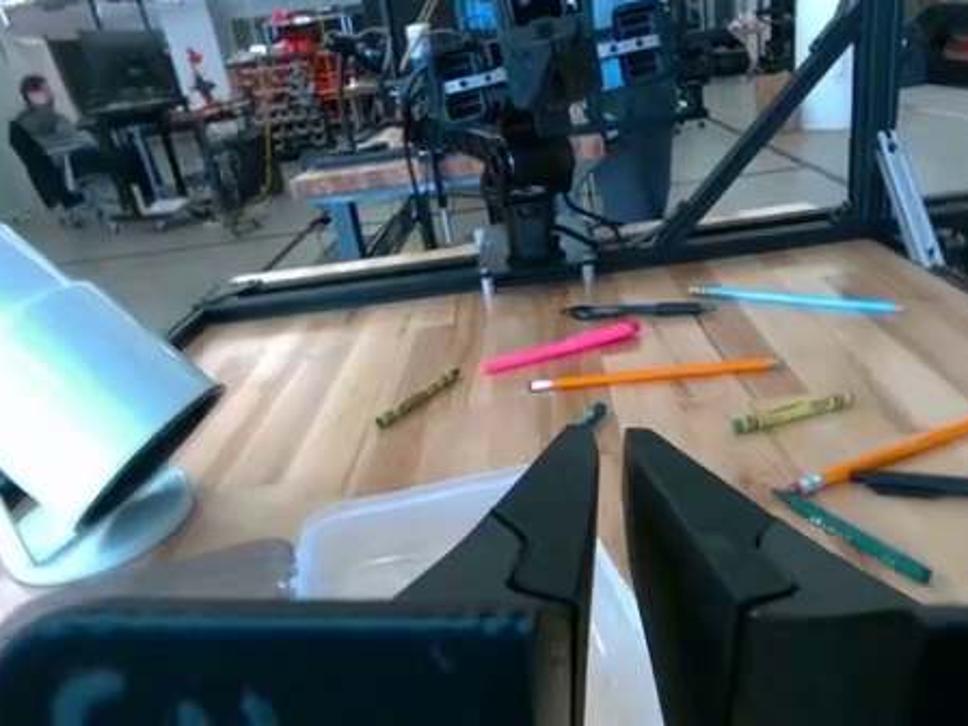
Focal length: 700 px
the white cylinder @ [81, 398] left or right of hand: left
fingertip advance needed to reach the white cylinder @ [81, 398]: 225 mm
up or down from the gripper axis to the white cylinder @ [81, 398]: down
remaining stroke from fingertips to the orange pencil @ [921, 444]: 258 mm
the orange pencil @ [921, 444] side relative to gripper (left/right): right
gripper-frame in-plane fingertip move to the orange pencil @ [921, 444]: 199 mm to the right, then 135 mm down
